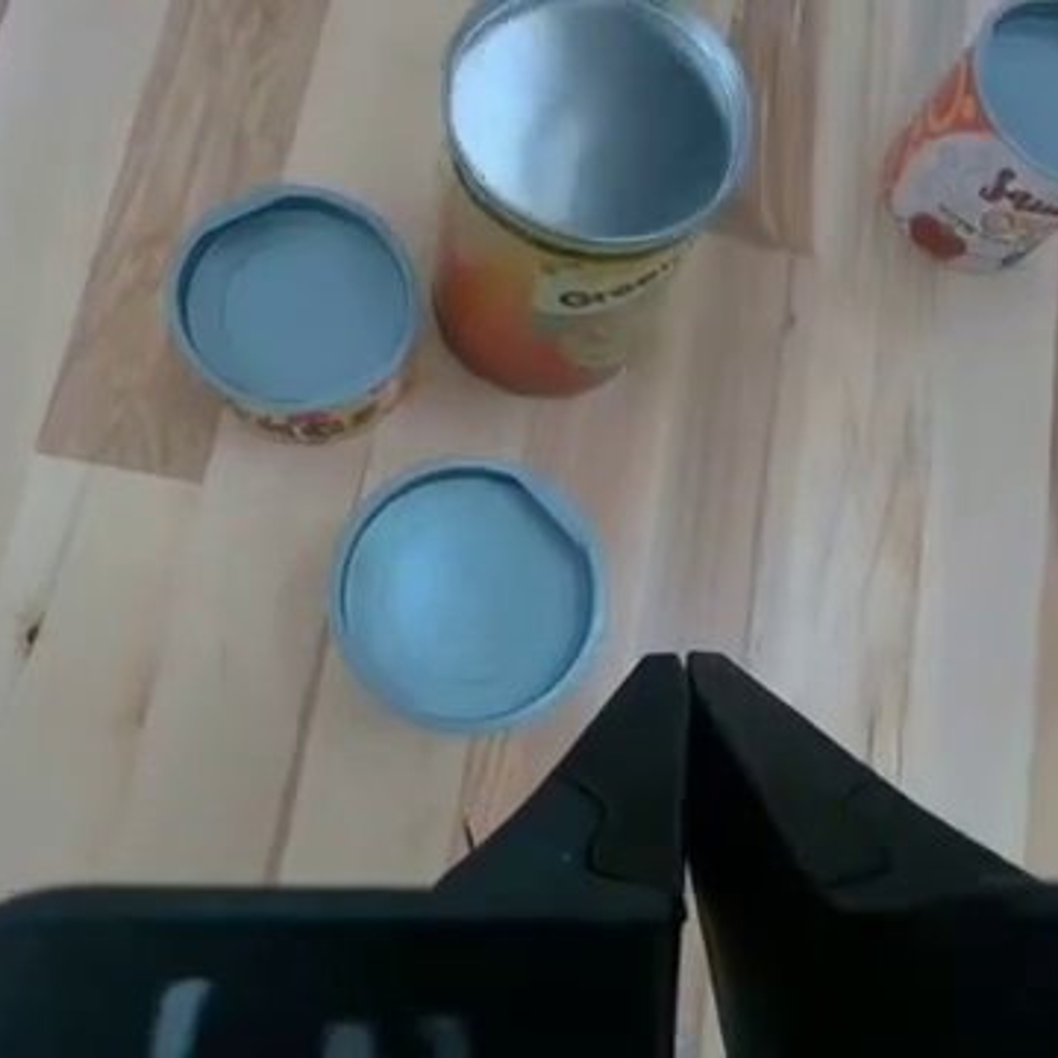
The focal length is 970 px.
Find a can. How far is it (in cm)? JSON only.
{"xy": [595, 89], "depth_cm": 21.1}
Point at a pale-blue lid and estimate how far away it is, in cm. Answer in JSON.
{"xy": [465, 615], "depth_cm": 23.0}
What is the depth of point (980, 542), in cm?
31.5
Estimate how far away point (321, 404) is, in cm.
25.3
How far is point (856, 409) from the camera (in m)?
0.316
